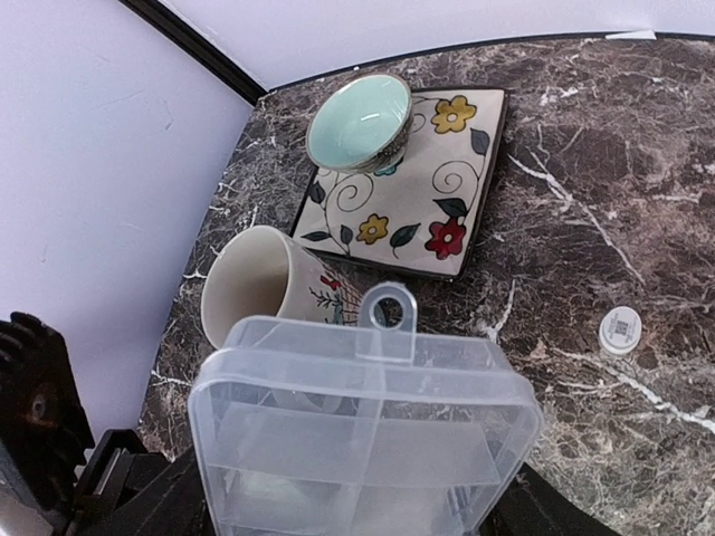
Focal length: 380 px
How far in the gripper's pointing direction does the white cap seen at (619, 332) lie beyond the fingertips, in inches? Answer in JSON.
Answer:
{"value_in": 3.6}
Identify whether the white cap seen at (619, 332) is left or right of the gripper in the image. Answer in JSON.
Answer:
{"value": "right"}
